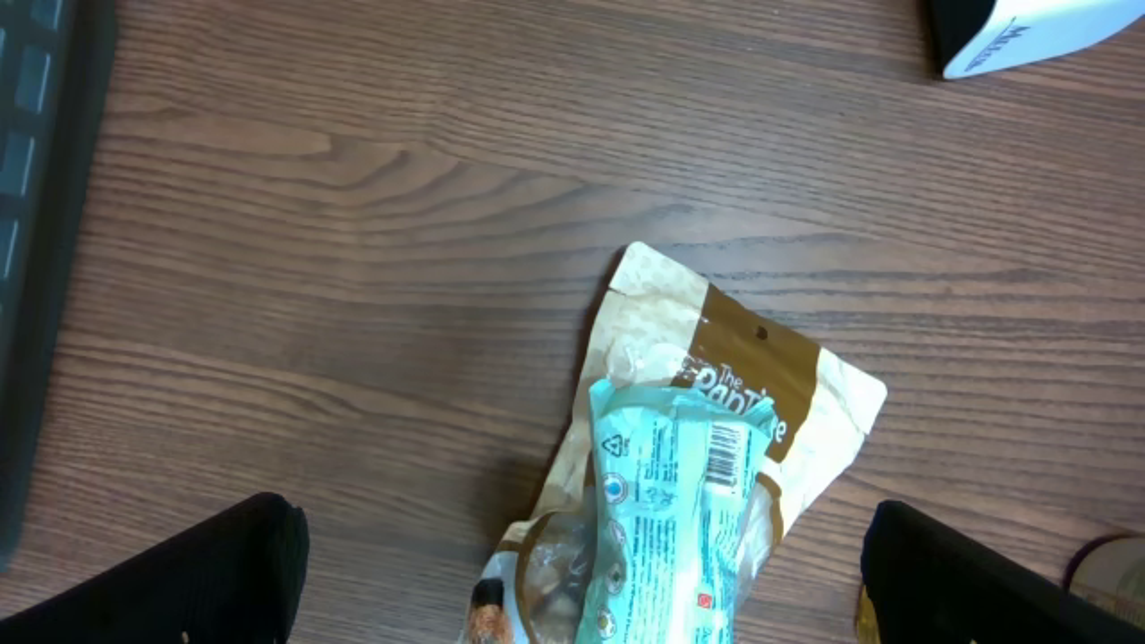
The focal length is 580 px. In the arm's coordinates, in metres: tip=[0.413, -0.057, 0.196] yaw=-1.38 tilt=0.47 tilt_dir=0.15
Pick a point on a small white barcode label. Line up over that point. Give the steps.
Small white barcode label: at (723, 455)
Spot straight below the gripper: (563, 395)
Error right in the picture ≈ 0.067 m
Error up in the picture ≈ -0.017 m
Picture right, in the arm's axes = (cos(yaw), sin(yaw)) = (cos(-1.38), sin(-1.38)) = (0.190, -0.982)
Picture up, in the arm's axes = (-sin(yaw), cos(yaw)) = (0.982, 0.190)
Move = error right * picture right + error up * picture up = 0.067 * (0.190, -0.982) + (-0.017) * (0.982, 0.190) = (-0.004, -0.069) m
New position = tip + move = (0.413, -0.057) + (-0.004, -0.069) = (0.409, -0.126) m
Distance to move = sqrt((-0.004)^2 + (-0.069)^2) = 0.069 m
Lined up before moving (within 0.02 m)? 0.069 >= 0.02, so no
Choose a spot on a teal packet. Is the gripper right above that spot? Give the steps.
Teal packet: at (671, 492)
Spot straight below the gripper: (563, 395)
Error right in the picture ≈ 0.045 m
Error up in the picture ≈ -0.032 m
Picture right, in the arm's axes = (cos(yaw), sin(yaw)) = (cos(-1.38), sin(-1.38)) = (0.190, -0.982)
Picture up, in the arm's axes = (-sin(yaw), cos(yaw)) = (0.982, 0.190)
Move = error right * picture right + error up * picture up = 0.045 * (0.190, -0.982) + (-0.032) * (0.982, 0.190) = (-0.023, -0.050) m
New position = tip + move = (0.413, -0.057) + (-0.023, -0.050) = (0.390, -0.107) m
Distance to move = sqrt((-0.023)^2 + (-0.050)^2) = 0.055 m
Lined up (within 0.02 m)? 0.055 >= 0.02, so no
